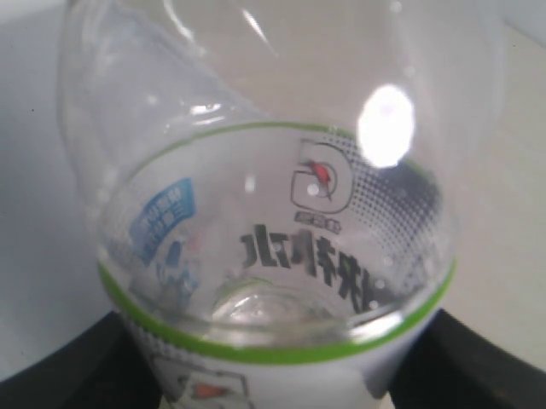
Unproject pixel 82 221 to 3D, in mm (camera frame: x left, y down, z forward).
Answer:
(104, 18, 232)

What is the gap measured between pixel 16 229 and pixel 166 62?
0.516 feet

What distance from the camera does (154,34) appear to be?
12.74 inches

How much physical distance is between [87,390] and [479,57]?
431 millimetres

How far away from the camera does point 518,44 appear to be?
0.428 m

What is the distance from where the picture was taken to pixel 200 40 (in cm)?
33.5

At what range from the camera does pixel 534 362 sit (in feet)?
0.817

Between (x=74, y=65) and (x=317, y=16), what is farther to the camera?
(x=317, y=16)

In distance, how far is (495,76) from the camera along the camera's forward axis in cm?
39.0

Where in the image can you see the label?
(299, 255)

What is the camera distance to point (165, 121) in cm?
28.6

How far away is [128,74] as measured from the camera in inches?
11.72

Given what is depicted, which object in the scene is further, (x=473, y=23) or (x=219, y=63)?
(x=473, y=23)

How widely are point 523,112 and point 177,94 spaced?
295 mm

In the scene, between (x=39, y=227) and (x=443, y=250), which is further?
(x=443, y=250)

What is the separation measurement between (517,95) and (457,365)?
0.380 metres

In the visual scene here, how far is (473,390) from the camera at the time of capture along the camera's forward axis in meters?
0.069

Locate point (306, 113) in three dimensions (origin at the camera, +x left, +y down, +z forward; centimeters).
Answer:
(-2.7, -5.8, 32.4)
